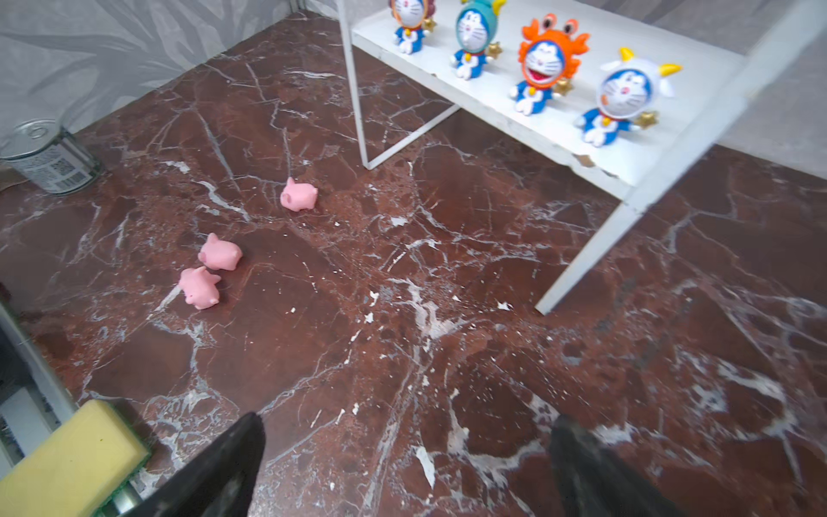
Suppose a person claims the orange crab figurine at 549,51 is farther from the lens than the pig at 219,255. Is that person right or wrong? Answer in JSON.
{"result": "wrong"}

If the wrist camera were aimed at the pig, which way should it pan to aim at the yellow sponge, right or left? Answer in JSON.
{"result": "left"}

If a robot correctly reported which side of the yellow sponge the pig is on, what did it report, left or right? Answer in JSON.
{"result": "right"}

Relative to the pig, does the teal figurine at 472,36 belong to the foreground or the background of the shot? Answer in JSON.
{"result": "the foreground"}

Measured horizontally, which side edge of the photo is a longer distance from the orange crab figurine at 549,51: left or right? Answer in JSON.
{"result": "left"}

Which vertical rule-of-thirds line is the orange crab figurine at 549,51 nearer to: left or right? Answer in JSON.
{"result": "right"}

